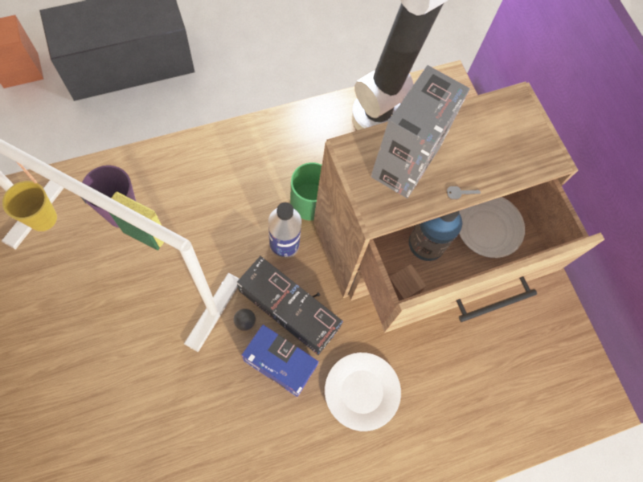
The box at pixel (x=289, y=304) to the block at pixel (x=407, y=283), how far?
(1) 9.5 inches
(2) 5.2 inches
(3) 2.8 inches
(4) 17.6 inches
(1) 9.5 inches
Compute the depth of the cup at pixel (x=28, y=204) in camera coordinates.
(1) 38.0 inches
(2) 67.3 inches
(1) 38.0 inches
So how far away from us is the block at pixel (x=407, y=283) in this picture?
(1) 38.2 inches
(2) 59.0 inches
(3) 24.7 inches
(1) 38.2 inches
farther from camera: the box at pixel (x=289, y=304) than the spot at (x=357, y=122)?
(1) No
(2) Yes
(1) No
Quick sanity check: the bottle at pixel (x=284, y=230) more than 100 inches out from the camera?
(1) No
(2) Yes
(1) No
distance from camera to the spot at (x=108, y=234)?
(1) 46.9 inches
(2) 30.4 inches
(1) 46.9 inches
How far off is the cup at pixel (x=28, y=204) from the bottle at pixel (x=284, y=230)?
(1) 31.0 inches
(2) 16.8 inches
(2) 16.8 inches
